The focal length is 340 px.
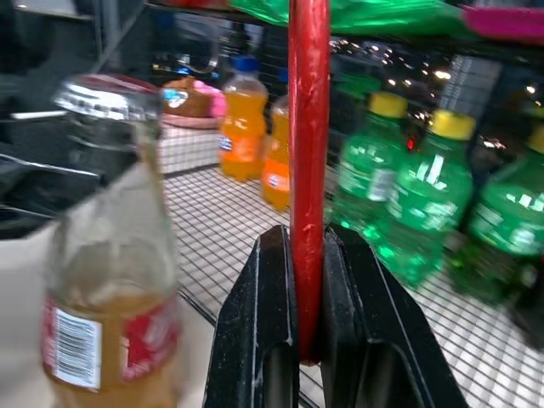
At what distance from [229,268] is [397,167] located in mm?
179

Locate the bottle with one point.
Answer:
(110,255)

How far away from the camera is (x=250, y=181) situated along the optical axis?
479 mm

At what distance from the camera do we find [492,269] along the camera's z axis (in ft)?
0.94

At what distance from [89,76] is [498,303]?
0.35m

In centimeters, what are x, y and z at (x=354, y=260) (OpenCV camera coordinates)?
(1.9, 1.2, 7.3)

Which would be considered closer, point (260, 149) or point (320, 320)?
point (320, 320)

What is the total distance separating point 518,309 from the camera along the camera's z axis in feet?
0.93

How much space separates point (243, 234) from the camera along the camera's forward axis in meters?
0.36

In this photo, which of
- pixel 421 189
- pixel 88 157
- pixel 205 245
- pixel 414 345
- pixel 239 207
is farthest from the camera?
pixel 239 207

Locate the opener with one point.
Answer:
(307, 111)

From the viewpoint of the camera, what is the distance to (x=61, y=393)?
140 millimetres

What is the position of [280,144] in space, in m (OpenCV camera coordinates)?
(0.013, -0.067, 0.376)

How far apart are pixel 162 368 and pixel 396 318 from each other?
12.9 centimetres

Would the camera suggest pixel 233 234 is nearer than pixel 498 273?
No

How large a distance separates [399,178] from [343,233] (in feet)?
0.76

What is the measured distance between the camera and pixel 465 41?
0.16 meters

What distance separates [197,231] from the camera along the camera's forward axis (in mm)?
355

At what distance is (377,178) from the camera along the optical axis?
1.015ft
